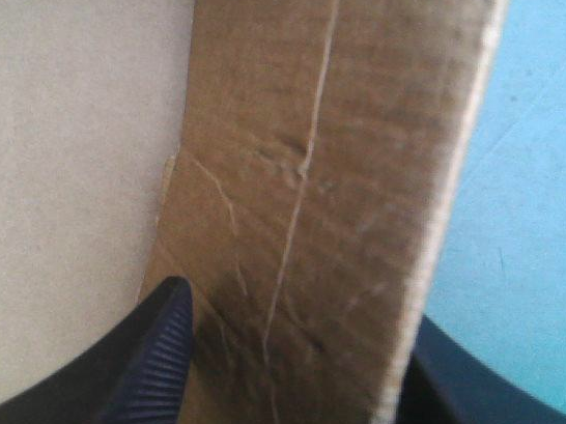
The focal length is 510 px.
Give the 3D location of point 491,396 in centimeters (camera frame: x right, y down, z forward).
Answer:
(3.0, 2.6, 7.6)

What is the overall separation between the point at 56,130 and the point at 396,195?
0.422ft

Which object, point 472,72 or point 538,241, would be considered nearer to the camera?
point 472,72

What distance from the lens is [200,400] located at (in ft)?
0.417

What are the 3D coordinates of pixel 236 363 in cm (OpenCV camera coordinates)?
(-1.0, 3.3, 11.5)

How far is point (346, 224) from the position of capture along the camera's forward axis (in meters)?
0.088

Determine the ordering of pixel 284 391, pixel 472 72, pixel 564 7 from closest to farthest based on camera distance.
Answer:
pixel 472 72 → pixel 284 391 → pixel 564 7

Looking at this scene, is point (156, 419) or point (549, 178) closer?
point (156, 419)

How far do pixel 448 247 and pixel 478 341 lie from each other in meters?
0.036

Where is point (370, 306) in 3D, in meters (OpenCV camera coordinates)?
(0.014, 0.015, 0.083)

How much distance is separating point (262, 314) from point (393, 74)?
0.055 metres

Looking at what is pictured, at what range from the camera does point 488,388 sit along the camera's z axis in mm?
79

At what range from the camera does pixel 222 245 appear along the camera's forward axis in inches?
4.90

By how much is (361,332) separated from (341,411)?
1.4cm

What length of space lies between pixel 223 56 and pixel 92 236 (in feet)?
0.266

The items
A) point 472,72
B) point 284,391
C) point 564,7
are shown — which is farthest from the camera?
point 564,7

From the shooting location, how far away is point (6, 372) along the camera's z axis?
18.3 centimetres

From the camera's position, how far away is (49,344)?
0.182 m

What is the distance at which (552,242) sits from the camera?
0.596ft

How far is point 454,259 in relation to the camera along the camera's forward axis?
0.182 m

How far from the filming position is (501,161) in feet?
0.577

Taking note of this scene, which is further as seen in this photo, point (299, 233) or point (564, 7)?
point (564, 7)

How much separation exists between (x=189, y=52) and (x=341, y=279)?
104 millimetres
